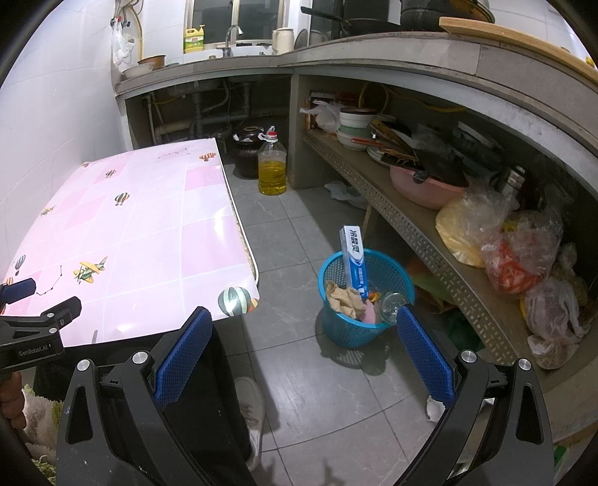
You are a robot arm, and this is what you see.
Measured from the camera, is the point at [170, 177] farther than the blue plastic waste basket at [340, 329]? True or false?
false
Could you check if the oil bottle at [272, 165] is closer to the camera than 70 centimeters? True or false?
false
What's the depth to the dark jar at [249, 150] (cm)?
120.7 centimeters
Compute the depth of the shoe at [252, 411] in camera coordinates. In cm, please.
41.0 centimeters
Need the camera-distance difference: the point at [464, 131] minus the point at [164, 327]. In cm, please.
35.3 centimeters
what's the real distance the low shelf at [411, 224] to the dark jar at [249, 150]
In cm, please.
103.3 centimeters
Guess how far the low shelf at [411, 224] is from the lens. In cm, please.
49.3 centimeters
